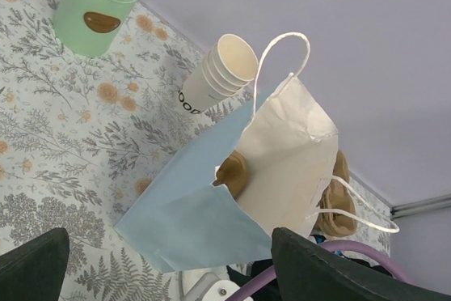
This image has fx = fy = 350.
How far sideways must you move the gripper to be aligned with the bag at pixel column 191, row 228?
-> right by 1.9 centimetres
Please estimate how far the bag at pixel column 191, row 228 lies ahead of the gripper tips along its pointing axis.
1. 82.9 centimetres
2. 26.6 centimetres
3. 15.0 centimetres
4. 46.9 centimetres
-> 3
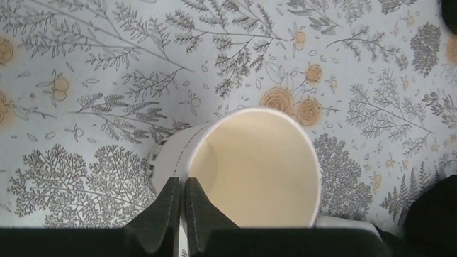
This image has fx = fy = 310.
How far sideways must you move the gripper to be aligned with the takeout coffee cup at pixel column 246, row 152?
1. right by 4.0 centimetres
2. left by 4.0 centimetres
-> 1
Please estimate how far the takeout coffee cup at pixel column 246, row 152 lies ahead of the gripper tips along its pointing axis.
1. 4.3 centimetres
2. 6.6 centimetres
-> 1
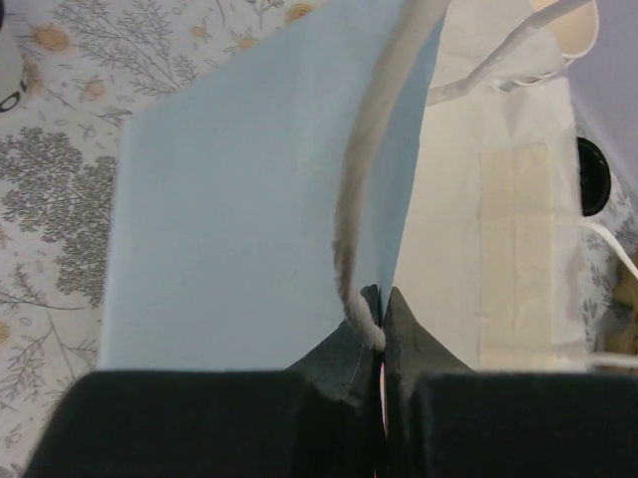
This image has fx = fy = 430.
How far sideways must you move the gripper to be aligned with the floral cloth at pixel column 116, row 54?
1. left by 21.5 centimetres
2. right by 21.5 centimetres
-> 1
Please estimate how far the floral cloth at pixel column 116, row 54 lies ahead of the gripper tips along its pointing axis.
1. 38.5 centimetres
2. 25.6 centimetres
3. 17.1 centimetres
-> 2
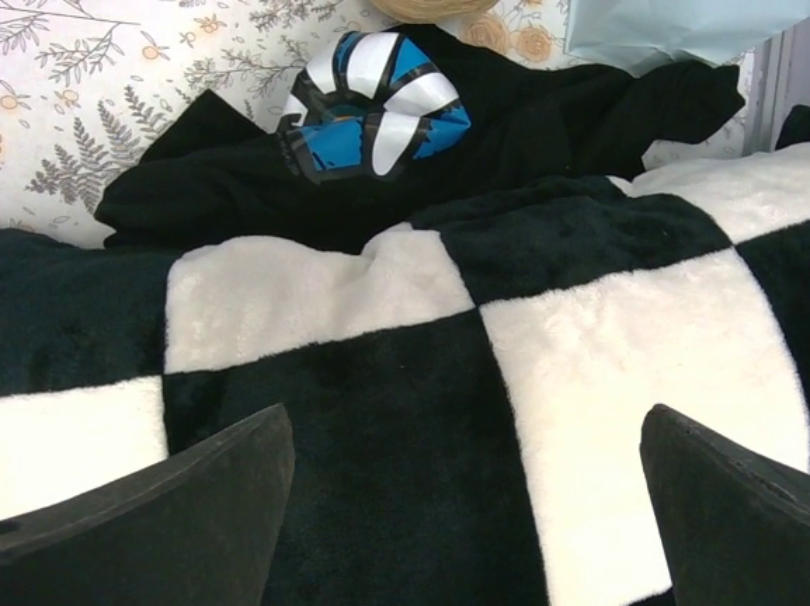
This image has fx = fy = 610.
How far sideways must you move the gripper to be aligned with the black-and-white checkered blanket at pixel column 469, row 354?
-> right by 0.1 centimetres
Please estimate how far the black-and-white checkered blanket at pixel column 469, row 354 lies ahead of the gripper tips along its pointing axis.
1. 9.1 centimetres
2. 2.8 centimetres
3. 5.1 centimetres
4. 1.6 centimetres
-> 1
